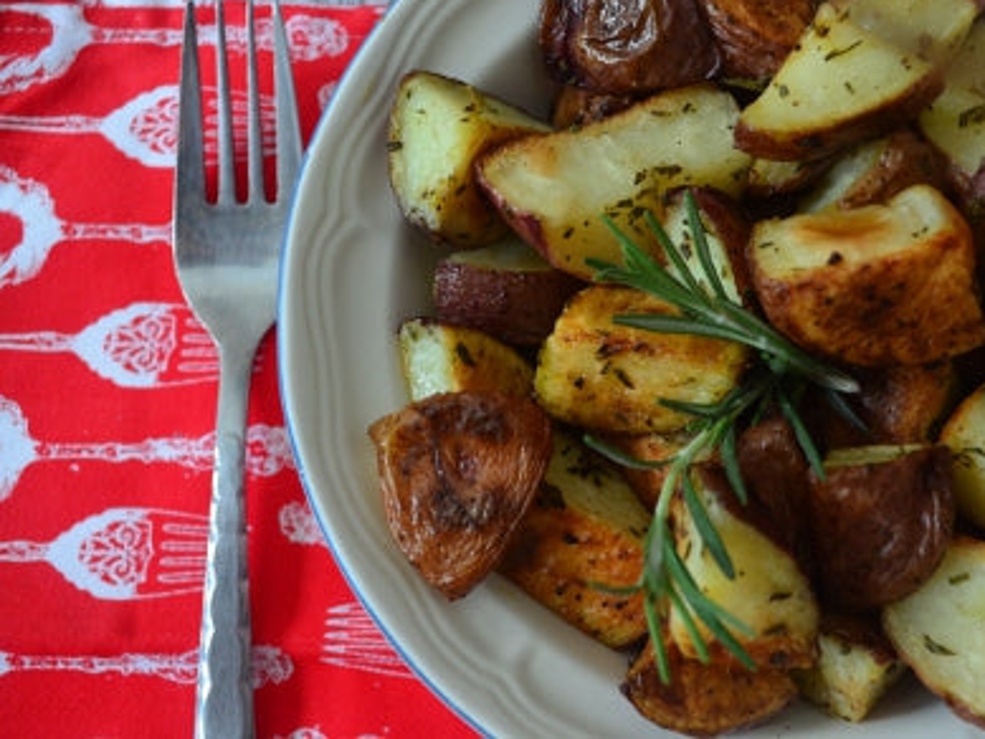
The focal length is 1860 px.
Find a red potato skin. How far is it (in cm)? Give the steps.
Location: (882, 527)
Opposite edges: (824, 598), (943, 449)
Apparent size = √((943 - 824)² + (598 - 449)²) = 191 px
Physical size ≈ 3.8 cm
Depth = focal length · physical size / apparent size = 1860 · 3.8 / 191 = 37.0 cm
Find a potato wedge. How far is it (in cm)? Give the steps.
Location: (614, 173)
Opposite edges: (505, 216), (735, 122)
Apparent size = √((735 - 505)² + (216 - 122)²) = 248 px
Physical size ≈ 5.3 cm
Depth = focal length · physical size / apparent size = 1860 · 5.3 / 248 = 39.8 cm
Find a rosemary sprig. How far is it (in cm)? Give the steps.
Location: (707, 426)
Opposite edges: (692, 198), (702, 659)
Apparent size = √((702 - 692)² + (659 - 198)²) = 461 px
Physical size ≈ 9.4 cm
Depth = focal length · physical size / apparent size = 1860 · 9.4 / 461 = 37.9 cm
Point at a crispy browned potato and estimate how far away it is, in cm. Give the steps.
Location: (872, 279)
Opposite edges: (753, 269), (973, 289)
Apparent size = √((973 - 753)² + (289 - 269)²) = 221 px
Physical size ≈ 4.4 cm
Depth = focal length · physical size / apparent size = 1860 · 4.4 / 221 = 37.0 cm
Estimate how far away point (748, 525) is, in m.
0.364
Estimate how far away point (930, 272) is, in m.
0.363
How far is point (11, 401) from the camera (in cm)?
46.5
